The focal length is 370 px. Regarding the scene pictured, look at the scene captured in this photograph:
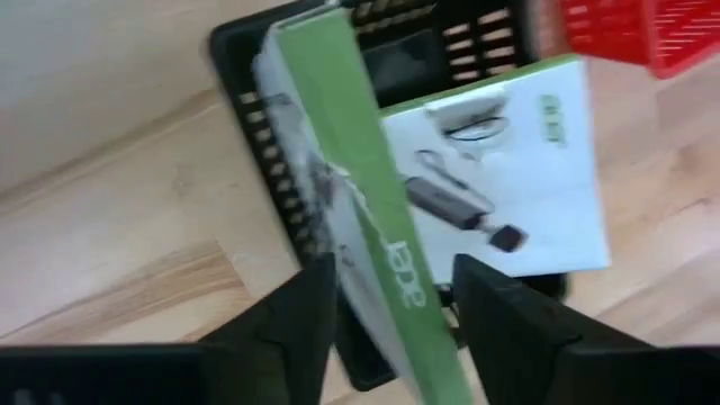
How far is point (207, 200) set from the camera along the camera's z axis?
16.9cm

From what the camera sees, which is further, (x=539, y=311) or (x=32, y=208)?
(x=32, y=208)

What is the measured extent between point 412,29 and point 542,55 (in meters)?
0.077

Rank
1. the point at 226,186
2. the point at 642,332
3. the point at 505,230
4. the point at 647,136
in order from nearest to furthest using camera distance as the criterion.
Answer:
1. the point at 505,230
2. the point at 226,186
3. the point at 647,136
4. the point at 642,332

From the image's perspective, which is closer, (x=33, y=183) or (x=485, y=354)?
(x=485, y=354)

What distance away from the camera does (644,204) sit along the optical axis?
0.238 m

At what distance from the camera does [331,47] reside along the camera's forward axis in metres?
0.086

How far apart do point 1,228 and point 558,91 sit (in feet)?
0.737

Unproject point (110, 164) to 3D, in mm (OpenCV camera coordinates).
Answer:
(-109, -18, 156)

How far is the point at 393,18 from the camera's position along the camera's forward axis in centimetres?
15.7

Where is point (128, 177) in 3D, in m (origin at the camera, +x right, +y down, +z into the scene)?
(-0.103, -0.013, 0.159)

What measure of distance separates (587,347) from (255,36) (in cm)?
11.3

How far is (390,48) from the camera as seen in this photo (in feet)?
0.537

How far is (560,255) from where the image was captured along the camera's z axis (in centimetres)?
14.6

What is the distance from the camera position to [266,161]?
12.6 centimetres

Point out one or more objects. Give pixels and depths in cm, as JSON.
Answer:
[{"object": "black basket", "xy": [243, 68], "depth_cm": 11.3}, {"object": "white-and-green box", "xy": [371, 225], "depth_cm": 9.8}, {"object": "flat white box", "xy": [507, 192], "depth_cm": 13.8}]

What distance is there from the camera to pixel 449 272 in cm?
16.4

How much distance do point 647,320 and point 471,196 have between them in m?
0.234
